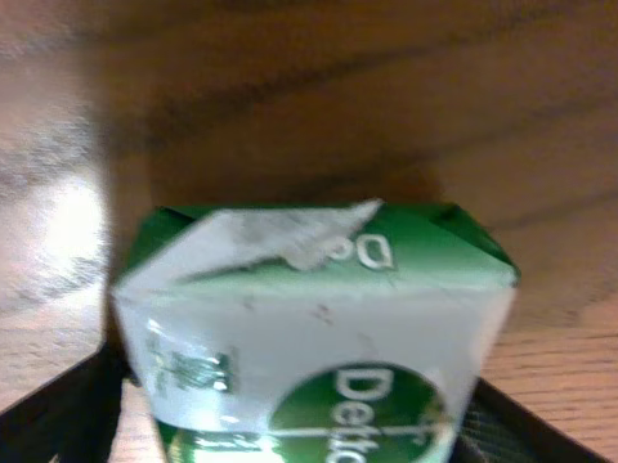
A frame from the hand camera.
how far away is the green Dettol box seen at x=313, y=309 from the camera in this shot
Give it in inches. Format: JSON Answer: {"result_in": 2.0}
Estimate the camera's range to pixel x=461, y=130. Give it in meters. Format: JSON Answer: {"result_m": 0.071}
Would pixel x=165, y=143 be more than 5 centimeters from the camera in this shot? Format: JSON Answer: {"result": true}
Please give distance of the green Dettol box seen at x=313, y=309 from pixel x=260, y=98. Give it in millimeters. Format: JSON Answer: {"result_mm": 34}
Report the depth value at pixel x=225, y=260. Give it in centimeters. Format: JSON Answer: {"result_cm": 5.3}
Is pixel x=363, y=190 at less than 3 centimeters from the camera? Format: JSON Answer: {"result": false}
